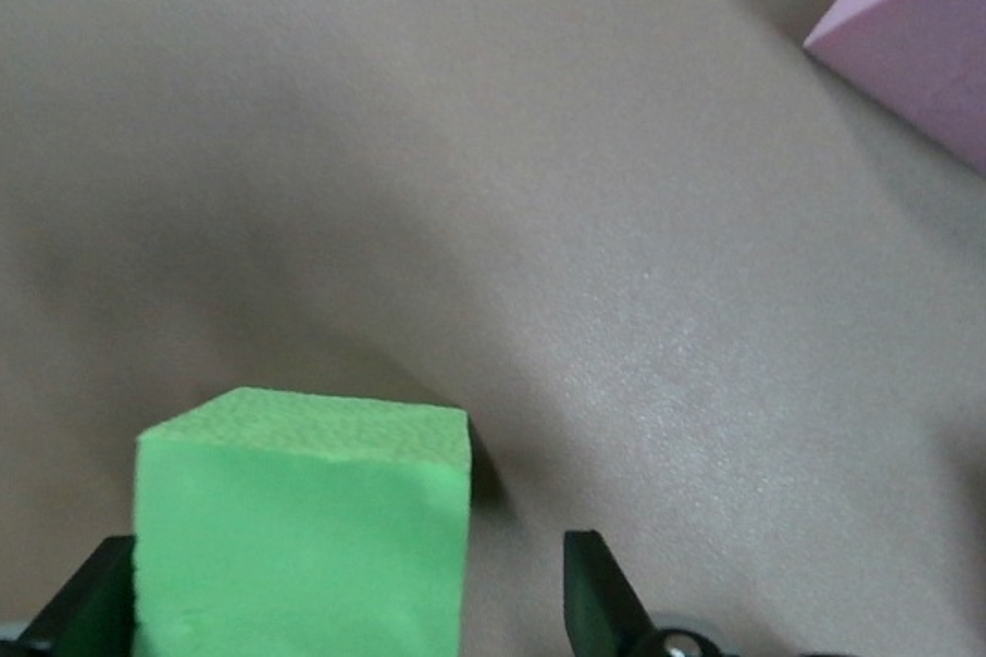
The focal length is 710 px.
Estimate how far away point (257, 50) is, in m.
0.18
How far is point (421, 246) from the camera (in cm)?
18.1
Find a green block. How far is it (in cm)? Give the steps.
Position in the image: (302, 518)
Edge pixels: (136, 553), (463, 561)
Span in pixels = √((463 - 136)² + (561 - 553)²) = 327 px
Physical span ≈ 5.8 cm
Distance from the camera = focal length × physical span / span in pixels = 710 × 5.8 / 327 = 12.6 cm
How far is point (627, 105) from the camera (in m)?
0.18
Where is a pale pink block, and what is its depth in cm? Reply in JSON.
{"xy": [902, 33], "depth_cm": 14.6}
